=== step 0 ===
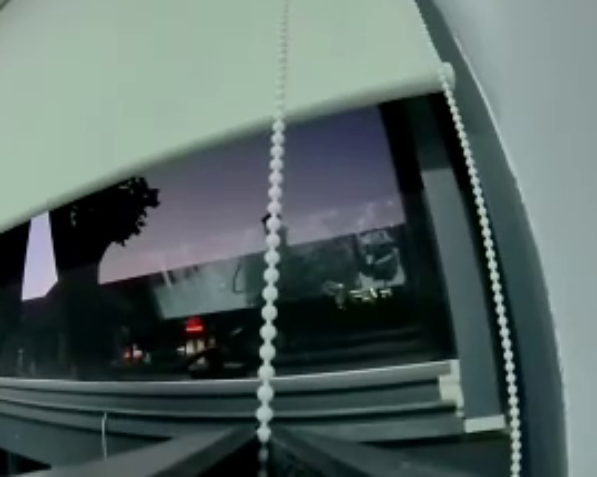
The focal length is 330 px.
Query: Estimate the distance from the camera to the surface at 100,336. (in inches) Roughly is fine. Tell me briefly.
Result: 15 inches from the camera.
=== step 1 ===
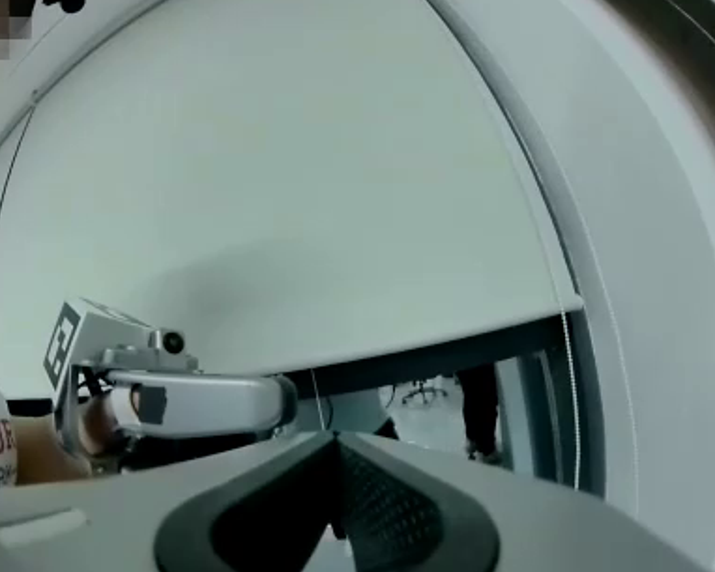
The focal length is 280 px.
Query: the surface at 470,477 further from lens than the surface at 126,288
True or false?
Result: False
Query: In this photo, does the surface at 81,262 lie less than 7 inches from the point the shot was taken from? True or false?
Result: False
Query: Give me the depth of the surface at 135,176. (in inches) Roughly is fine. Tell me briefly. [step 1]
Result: Looks like 17 inches.
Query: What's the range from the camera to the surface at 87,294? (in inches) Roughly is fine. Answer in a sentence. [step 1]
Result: It's 16 inches away.
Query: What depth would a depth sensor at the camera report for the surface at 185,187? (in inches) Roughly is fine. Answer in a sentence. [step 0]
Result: The depth is 16 inches.
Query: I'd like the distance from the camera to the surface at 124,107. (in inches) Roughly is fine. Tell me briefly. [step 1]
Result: About 17 inches from the camera.
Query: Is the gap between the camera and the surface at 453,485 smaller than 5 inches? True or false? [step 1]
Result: True
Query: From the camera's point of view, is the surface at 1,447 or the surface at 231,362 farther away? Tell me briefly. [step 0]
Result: The surface at 1,447, by depth.
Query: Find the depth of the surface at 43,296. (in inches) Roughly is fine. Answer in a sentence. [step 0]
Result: I'd say 17 inches.
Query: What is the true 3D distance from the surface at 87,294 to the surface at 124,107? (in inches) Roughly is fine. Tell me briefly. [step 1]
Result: 16 inches or so.
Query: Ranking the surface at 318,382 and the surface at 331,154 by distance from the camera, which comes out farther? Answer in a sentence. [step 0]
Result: The surface at 331,154 is farther.
